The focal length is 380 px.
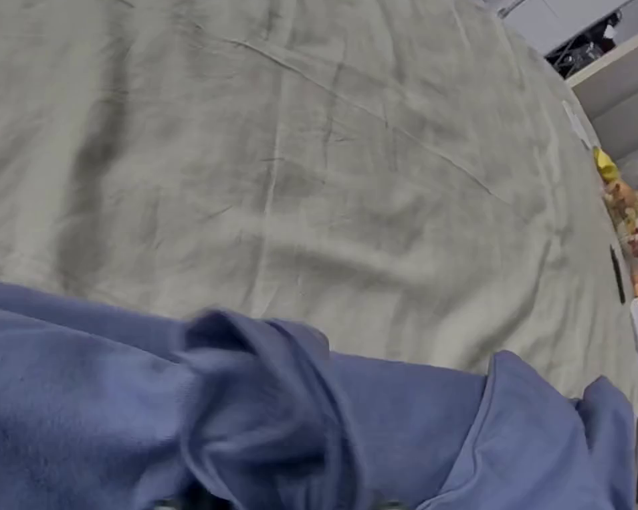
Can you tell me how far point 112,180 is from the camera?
0.458ft

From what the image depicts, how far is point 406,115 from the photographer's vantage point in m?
0.28

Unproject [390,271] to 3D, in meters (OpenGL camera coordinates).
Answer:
(0.039, -0.008, -0.206)

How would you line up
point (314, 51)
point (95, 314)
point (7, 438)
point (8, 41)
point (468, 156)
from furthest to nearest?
point (468, 156) → point (314, 51) → point (8, 41) → point (95, 314) → point (7, 438)

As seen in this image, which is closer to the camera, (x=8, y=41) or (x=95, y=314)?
(x=95, y=314)

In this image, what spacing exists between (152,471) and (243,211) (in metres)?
0.11

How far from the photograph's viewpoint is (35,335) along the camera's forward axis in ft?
0.30

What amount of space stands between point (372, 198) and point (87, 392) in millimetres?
177

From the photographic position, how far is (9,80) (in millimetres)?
128

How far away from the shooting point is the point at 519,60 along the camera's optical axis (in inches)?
26.00

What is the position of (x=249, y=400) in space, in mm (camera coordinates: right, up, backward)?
(-21, -44, -108)

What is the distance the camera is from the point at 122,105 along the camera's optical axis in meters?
0.15

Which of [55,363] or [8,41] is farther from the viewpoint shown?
[8,41]

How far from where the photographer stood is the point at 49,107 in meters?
0.14

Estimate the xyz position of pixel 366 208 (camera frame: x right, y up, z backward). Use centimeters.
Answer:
(2.7, 2.7, -21.4)

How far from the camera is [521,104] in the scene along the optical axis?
506 mm

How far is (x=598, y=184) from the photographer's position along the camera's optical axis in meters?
0.65

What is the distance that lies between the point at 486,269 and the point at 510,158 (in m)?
0.18

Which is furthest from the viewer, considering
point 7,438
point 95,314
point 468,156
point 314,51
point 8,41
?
point 468,156

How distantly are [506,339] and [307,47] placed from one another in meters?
0.25

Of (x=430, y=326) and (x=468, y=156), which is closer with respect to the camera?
(x=430, y=326)

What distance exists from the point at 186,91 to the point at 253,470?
17.4cm

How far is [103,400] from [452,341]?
7.45 inches
